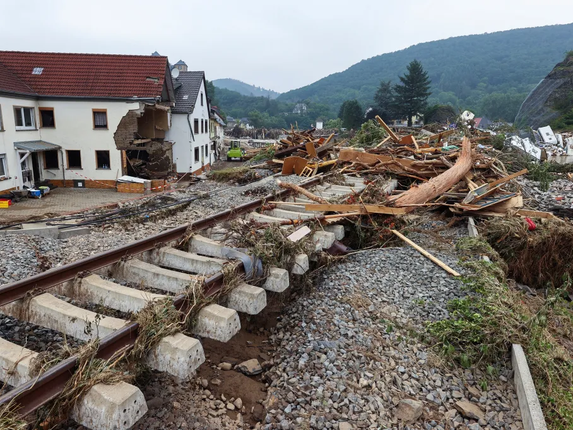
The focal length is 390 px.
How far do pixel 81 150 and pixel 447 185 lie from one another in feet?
66.1

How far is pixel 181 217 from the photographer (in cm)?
1242

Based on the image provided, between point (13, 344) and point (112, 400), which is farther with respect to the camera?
point (13, 344)

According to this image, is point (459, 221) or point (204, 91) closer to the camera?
point (459, 221)

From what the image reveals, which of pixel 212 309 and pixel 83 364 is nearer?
pixel 83 364

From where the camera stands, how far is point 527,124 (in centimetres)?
7056

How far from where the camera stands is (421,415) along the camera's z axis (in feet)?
12.5

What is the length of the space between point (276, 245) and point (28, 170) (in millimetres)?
20654

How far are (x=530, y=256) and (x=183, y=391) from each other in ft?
24.6

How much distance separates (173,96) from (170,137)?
2900mm

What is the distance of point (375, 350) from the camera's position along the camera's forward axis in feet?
15.0

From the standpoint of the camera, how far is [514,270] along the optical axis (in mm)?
8252

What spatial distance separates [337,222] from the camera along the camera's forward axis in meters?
7.15

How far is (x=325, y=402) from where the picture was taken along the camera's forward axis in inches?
153

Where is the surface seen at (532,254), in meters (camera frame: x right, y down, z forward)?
(5.14, 0.83, 8.22)

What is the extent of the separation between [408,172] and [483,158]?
4.07 metres

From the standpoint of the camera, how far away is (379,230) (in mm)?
7542

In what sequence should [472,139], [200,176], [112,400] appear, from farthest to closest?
1. [200,176]
2. [472,139]
3. [112,400]

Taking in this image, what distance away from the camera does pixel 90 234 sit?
1092 centimetres

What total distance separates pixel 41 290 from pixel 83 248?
5857 millimetres

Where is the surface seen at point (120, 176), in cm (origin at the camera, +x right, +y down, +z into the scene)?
(-957, -222, 2245)

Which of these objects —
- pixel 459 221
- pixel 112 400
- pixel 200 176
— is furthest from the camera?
pixel 200 176

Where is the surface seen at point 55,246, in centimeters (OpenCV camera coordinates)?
(-550, 75, 923)
